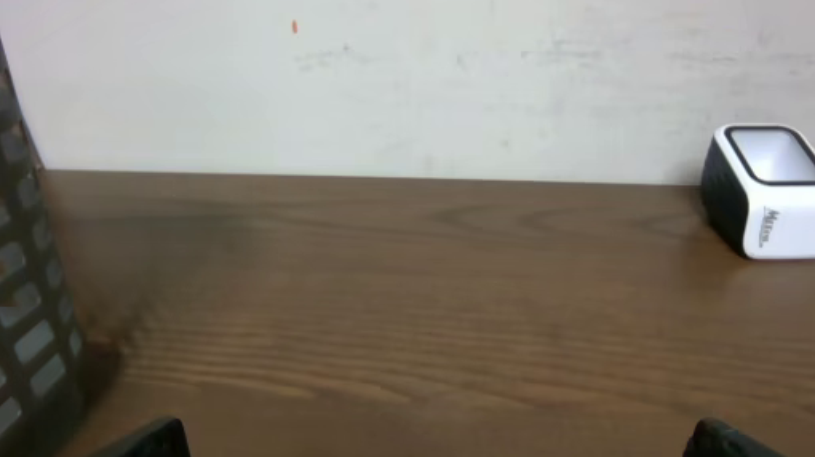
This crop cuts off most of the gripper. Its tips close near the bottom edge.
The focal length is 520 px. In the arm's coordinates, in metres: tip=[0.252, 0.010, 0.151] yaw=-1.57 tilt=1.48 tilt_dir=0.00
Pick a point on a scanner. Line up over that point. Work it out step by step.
Scanner: at (775, 190)
Going straight down, the gripper lands: below the image
Gap right in the image ~ 0.285 m
Gap up in the image ~ 0.334 m
Image right, in the arm's axes = (cos(yaw), sin(yaw)) = (cos(-1.57), sin(-1.57)) = (0.001, -1.000)
Image up, in the arm's axes = (-sin(yaw), cos(yaw)) = (1.000, 0.001)
Move = gap right * image right + gap up * image up = 0.285 * (0.001, -1.000) + 0.334 * (1.000, 0.001) = (0.334, -0.285) m
New position = tip + move = (0.252, 0.010) + (0.334, -0.285) = (0.586, -0.275) m
Distance to move = sqrt(0.334**2 + (-0.285)**2) = 0.439 m
Lined up before moving (within 0.02 m)? 0.439 >= 0.02, so no
